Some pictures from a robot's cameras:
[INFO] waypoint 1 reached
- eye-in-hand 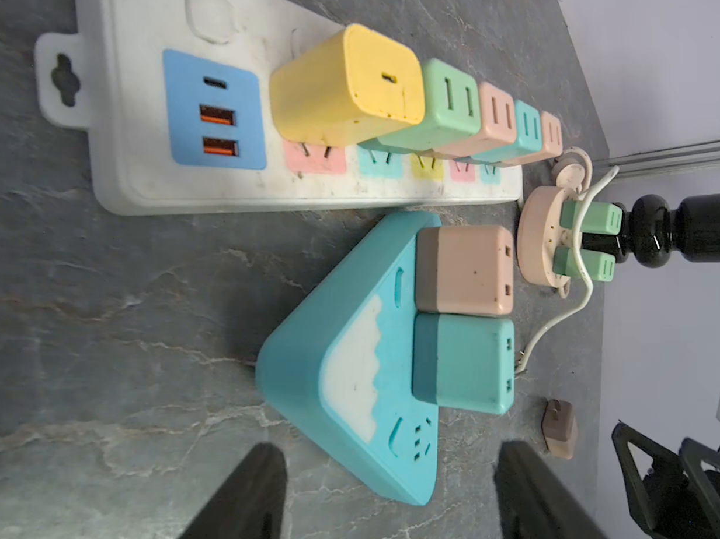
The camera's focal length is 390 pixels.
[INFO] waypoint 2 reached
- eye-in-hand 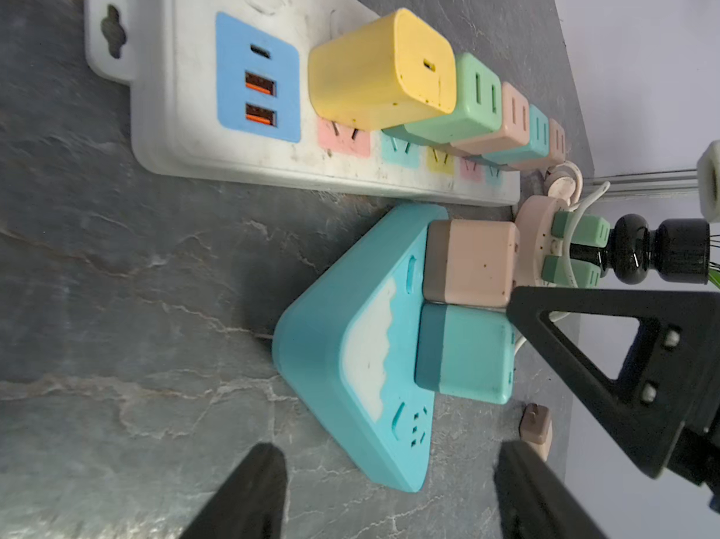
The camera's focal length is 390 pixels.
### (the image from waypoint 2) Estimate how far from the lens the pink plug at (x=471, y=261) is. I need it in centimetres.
19.4 cm

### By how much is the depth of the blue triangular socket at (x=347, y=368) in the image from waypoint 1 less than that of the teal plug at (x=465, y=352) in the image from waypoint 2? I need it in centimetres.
4.6 cm

